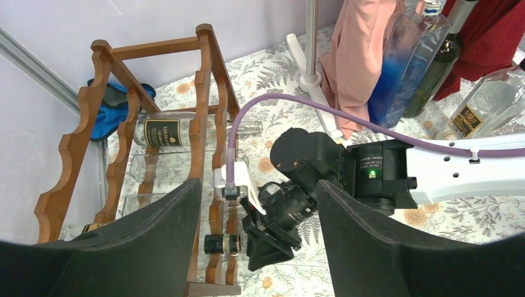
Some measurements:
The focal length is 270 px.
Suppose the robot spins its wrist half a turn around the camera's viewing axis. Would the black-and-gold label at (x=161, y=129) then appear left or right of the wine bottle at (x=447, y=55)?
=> Right
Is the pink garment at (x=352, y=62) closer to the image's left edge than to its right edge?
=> No
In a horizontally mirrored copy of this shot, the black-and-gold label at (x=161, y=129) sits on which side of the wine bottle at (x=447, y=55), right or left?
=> Right
